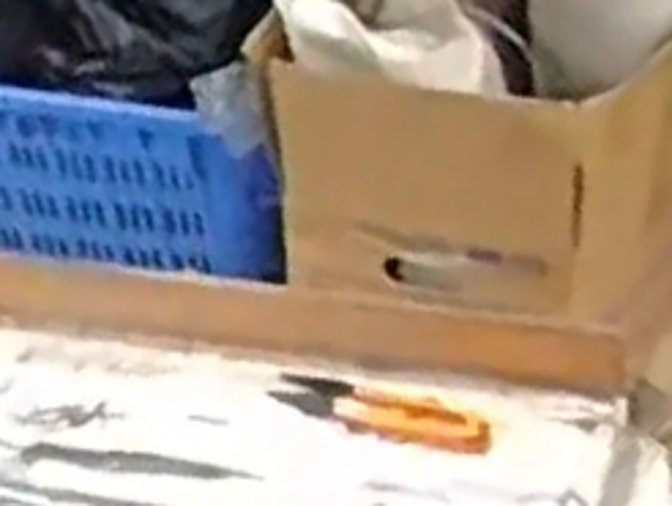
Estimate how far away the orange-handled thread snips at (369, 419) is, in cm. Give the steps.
Edge pixels: (274, 393), (493, 436)
Actual span: about 9.5 cm
Span in pixels = sqrt((493 - 274)^2 + (436 - 393)^2) = 223 px
Focal length: about 1710 px
Distance = focal length * actual span / span in pixels = 1710 * 9.5 / 223 = 72.8 cm
